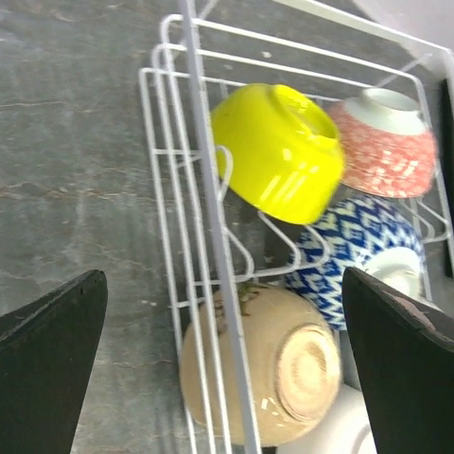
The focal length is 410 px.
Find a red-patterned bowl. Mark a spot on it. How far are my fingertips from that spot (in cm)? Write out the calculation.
Where the fingertips would meet: at (222, 279), depth ~ 14.9 cm
Red-patterned bowl: at (387, 136), depth ~ 30.9 cm
Forward = object depth - fingertip depth = 30.9 - 14.9 = 16.0 cm
Right of the fingertips ~ 12.3 cm
Down from the fingertips ~ -8.8 cm
Straight-line distance = sqrt(forward**2 + right**2 + down**2) = sqrt(16.0**2 + 12.3**2 + (-8.8)**2) = 22.0 cm
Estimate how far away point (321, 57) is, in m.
0.455
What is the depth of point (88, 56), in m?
0.296
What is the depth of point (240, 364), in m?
0.202
